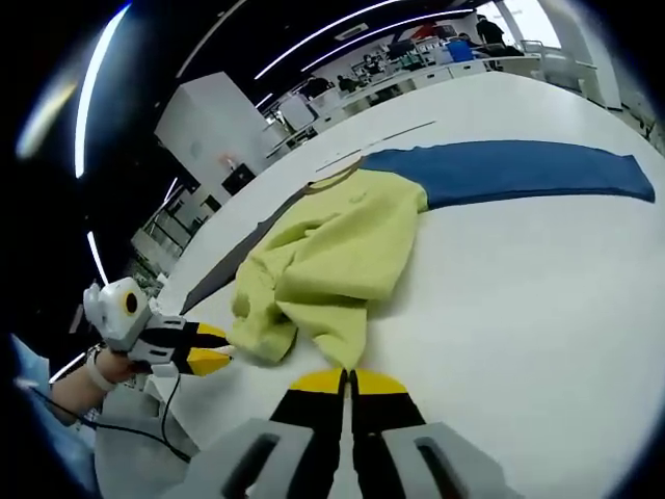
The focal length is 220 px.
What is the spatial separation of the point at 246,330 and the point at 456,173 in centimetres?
27.1

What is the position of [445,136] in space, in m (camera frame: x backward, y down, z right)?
(-0.273, -0.205, 0.159)

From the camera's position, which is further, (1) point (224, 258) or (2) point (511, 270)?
(1) point (224, 258)

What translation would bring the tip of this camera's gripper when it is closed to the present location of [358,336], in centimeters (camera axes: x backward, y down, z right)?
(-0.7, -1.2, -0.2)

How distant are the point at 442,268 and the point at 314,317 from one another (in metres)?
0.098

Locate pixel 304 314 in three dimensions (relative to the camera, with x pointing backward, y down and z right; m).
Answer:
(-0.154, 0.034, -0.028)

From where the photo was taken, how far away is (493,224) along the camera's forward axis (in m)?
0.143

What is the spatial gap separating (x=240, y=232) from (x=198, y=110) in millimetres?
2666

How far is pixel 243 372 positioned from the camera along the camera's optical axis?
19.3 centimetres

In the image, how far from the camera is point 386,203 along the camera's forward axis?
194 millimetres

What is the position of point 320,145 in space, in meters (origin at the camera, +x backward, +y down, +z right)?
(-0.716, -0.451, -0.086)

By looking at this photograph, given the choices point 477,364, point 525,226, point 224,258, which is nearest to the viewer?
point 477,364

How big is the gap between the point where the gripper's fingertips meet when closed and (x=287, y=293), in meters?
0.077

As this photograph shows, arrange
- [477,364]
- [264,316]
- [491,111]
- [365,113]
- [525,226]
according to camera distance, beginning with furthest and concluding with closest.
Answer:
1. [365,113]
2. [491,111]
3. [264,316]
4. [525,226]
5. [477,364]

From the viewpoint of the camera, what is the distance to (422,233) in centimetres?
18.1

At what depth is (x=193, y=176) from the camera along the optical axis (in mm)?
2466

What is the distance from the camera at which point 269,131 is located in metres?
2.092

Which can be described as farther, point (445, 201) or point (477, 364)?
point (445, 201)

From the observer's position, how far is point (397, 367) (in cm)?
12.2

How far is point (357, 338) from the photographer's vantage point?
13.3 cm

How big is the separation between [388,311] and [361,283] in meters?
0.029

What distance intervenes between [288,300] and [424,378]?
0.116 metres

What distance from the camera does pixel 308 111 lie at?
1884 mm

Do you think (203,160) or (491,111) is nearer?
(491,111)

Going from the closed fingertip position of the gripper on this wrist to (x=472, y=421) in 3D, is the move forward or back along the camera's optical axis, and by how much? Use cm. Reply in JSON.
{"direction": "back", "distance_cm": 5.0}

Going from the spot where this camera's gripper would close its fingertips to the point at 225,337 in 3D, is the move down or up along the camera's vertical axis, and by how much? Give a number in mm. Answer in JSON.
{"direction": "down", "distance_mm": 22}

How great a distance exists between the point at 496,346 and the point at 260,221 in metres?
0.487
